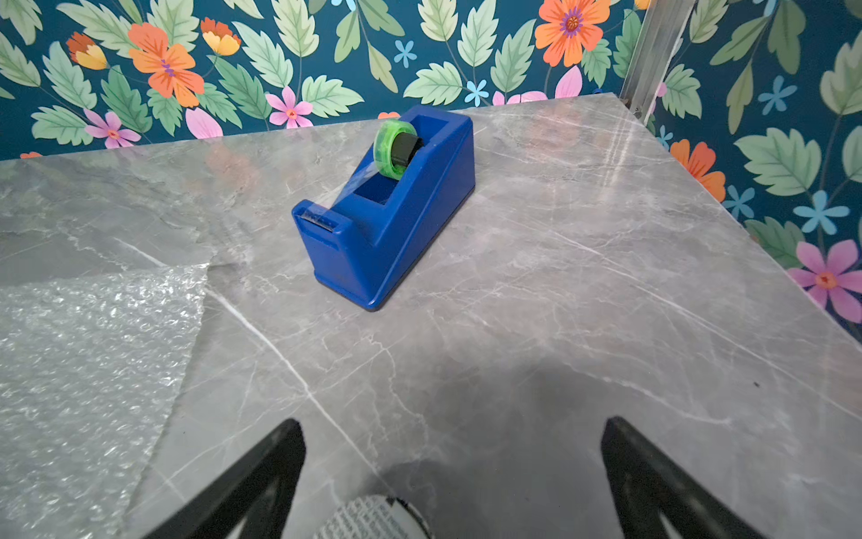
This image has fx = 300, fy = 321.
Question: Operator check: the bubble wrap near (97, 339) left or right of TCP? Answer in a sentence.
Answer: Aligning the TCP with the bubble wrap near (97, 339) requires a shift to the left.

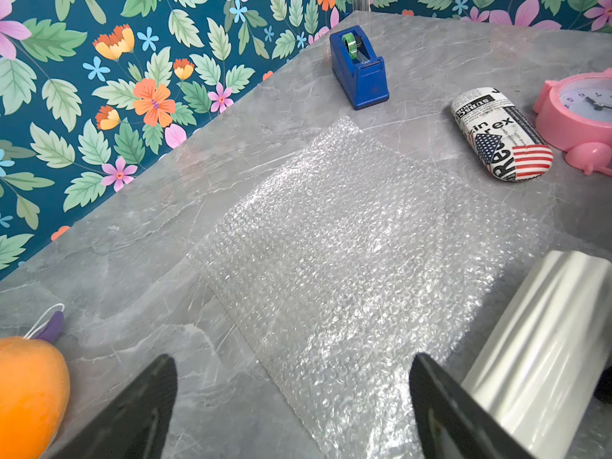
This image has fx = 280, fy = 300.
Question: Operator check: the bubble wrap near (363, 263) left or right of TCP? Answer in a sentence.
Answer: Aligning the TCP with the bubble wrap near (363, 263) requires a shift to the right.

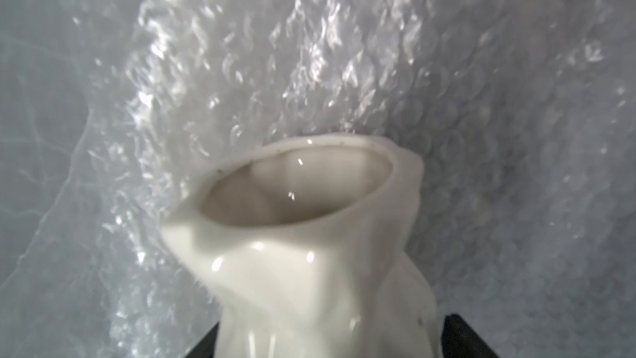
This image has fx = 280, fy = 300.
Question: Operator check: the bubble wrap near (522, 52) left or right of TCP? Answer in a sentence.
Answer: Aligning the TCP with the bubble wrap near (522, 52) requires a shift to the right.

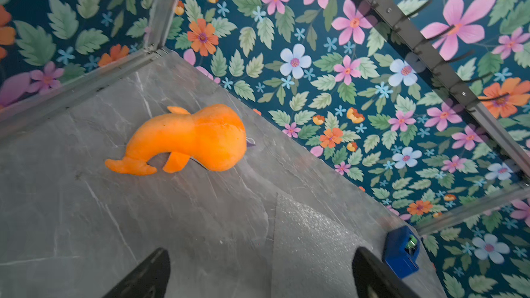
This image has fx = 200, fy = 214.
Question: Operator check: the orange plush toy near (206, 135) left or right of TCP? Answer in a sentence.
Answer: Aligning the TCP with the orange plush toy near (206, 135) requires a shift to the left.

